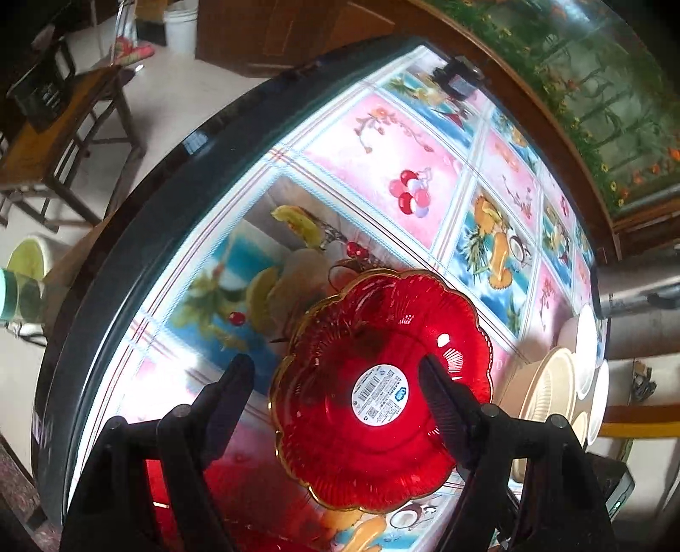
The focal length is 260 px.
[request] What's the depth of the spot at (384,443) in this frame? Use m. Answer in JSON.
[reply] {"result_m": 0.158}
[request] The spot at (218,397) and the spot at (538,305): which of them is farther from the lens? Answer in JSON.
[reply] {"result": "spot at (538,305)"}
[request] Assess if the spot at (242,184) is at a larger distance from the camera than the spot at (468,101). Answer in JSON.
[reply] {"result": false}
